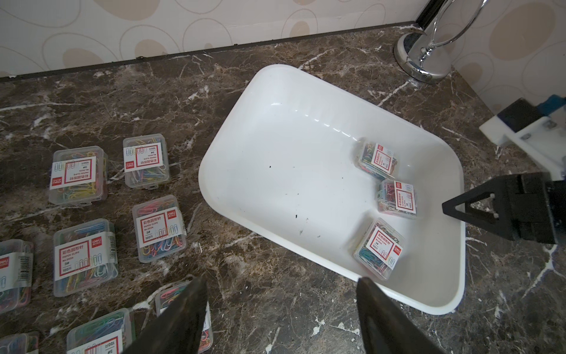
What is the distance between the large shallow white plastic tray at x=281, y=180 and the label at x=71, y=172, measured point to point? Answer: 10.9 in
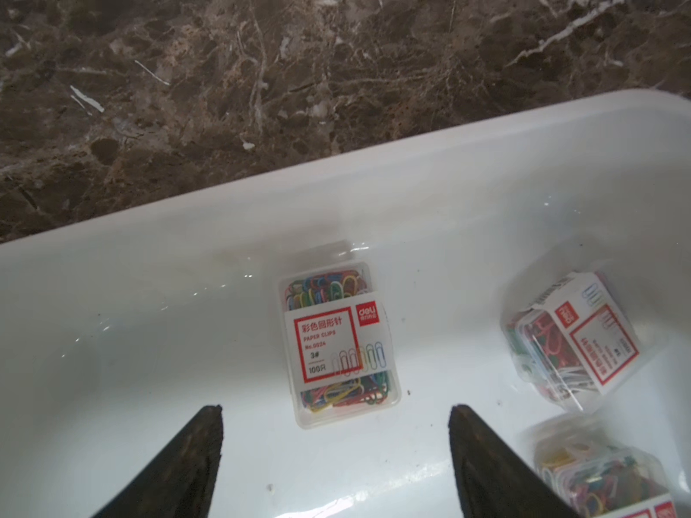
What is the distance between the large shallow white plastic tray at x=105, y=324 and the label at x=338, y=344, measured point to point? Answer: 5.0 in
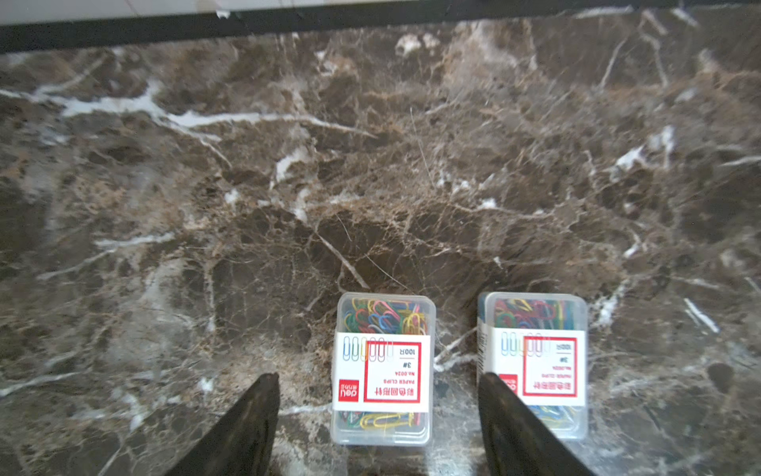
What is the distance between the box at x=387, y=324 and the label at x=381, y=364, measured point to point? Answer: 0.7 in
